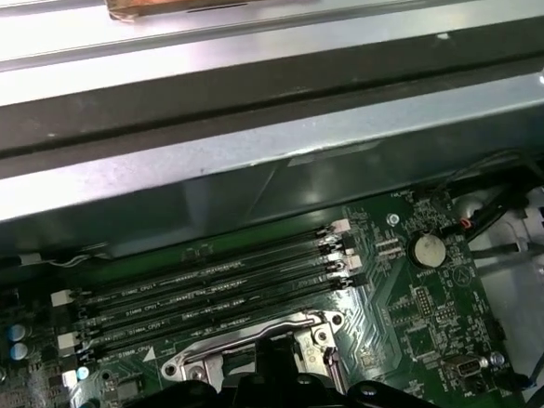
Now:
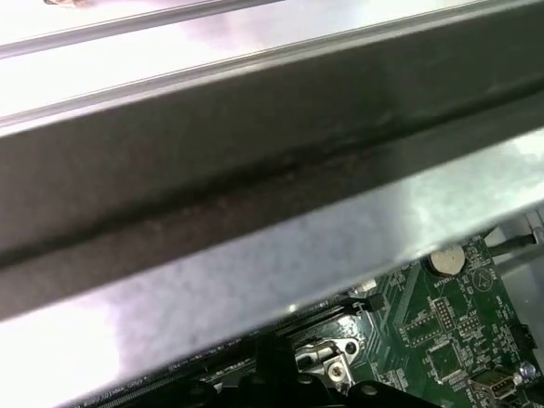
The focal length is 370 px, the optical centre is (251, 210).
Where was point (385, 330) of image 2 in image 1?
[369, 308]
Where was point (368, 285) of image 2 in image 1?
[355, 264]
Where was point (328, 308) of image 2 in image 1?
[320, 283]
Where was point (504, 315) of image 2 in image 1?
[479, 309]
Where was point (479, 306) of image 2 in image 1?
[456, 298]
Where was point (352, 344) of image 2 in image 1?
[339, 317]
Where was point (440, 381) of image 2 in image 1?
[414, 359]
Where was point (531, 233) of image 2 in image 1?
[515, 242]
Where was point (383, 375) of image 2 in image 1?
[364, 346]
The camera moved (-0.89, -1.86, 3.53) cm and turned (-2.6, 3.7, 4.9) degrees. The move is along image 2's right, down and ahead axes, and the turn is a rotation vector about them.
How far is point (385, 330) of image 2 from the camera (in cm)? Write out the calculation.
Match in image 1: (369, 308)
Lens distortion: small
With the camera's turn undone = (369, 308) rotated by (2.6, -3.7, -4.9) degrees = (349, 280)
Shift in y = 280 - 330 = -50 px
Pixels from centre = 280 - 210 = 70 px
Depth = (focal length * move down - pixels from centre * move ahead) / shift = (370 * (-1.86) - 70 * 3.53) / (-50) = (-688.2 - 247.1) / (-50) = -935.3 / (-50) = 18.7 cm
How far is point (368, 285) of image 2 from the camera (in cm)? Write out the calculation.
Match in image 1: (355, 264)
Lens distortion: small
With the camera's turn undone = (355, 264) rotated by (2.6, -3.7, -4.9) degrees = (333, 238)
Shift in y = 238 - 285 = -47 px
Pixels from centre = 238 - 210 = 28 px
Depth = (focal length * move down - pixels from centre * move ahead) / shift = (370 * (-1.86) - 28 * 3.53) / (-47) = (-688.2 - 98.84) / (-47) = -787.04 / (-47) = 16.7 cm
